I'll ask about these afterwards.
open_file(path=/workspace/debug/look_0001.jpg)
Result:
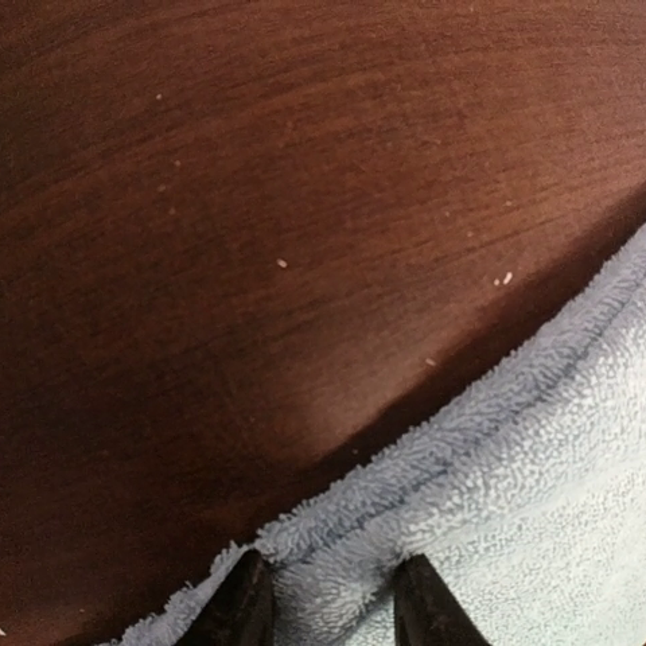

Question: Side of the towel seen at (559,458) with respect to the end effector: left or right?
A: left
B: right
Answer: B: right

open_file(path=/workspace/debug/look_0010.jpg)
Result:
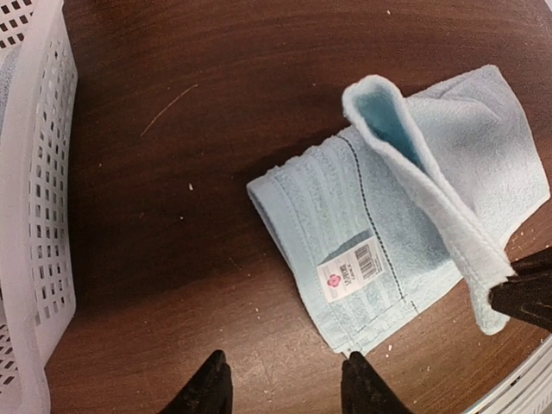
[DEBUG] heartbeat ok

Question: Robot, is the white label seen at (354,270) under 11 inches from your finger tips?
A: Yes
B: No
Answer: A: Yes

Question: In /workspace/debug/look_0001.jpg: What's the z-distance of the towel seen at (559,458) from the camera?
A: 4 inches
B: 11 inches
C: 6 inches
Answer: A: 4 inches

